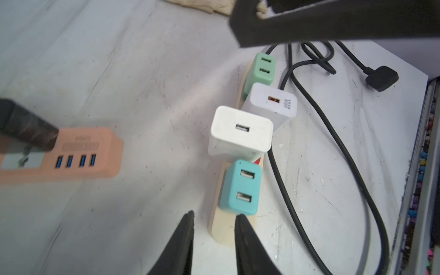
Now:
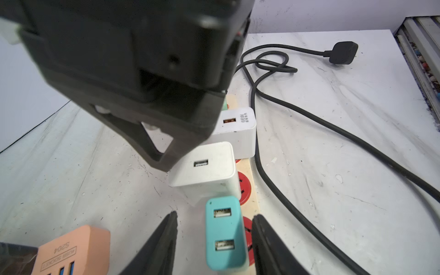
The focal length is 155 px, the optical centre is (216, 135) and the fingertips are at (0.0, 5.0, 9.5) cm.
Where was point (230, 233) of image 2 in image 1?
[250, 190]
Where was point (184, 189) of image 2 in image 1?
[220, 142]
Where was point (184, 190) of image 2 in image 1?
[219, 143]
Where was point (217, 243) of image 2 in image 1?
[237, 193]
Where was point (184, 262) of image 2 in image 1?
[185, 190]
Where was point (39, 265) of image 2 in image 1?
[61, 145]
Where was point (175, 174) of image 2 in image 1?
[217, 127]
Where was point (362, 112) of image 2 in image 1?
[365, 139]
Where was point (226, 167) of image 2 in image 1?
[263, 141]
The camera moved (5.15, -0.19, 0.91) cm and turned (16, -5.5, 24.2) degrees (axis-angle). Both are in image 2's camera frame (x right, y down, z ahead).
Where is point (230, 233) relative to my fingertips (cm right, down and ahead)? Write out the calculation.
Same point in image 1: (250, 190)
Lens distortion: small
Without the rotation = (250, 190) rotated by (-16, 5.5, -24.2) degrees = (305, 220)
Parallax in x = 305 - 230 = 75 px
Pixels from centre = 305 - 216 = 89 px
Depth = (focal length × move right - pixels from centre × move ahead) / parallax = (155 × 5.15 - 89 × 0.91) / 75 = (798.25 - 80.99) / 75 = 717.26 / 75 = 9.6 cm
Right of the camera ≈ 0.9 cm
Down from the camera ≈ 5.6 cm
Offset = (right, down, depth) - fingertips = (0.9, 5.6, 9.6) - (0.0, 5.0, 9.5) = (0.9, 0.6, 0.1) cm
Would the fingertips close on that exact spot? yes
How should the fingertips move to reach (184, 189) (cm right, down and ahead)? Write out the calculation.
Same point in image 1: (220, 142)
Lens distortion: small
Without the rotation = (220, 142) rotated by (-16, 5.5, -24.2) degrees = (247, 180)
Parallax in x = 247 - 184 = 63 px
Pixels from centre = 247 - 216 = 31 px
Depth = (focal length × move right - pixels from centre × move ahead) / parallax = (155 × 5.15 - 31 × 0.91) / 63 = (798.25 - 28.21) / 63 = 770.04 / 63 = 12.2 cm
Right of the camera ≈ -2.5 cm
Down from the camera ≈ 4.0 cm
Offset = (right, down, depth) - fingertips = (-2.5, 4.0, 12.2) - (0.0, 5.0, 9.5) = (-2.5, -1.0, 2.7) cm
Would the fingertips close on that exact spot? no
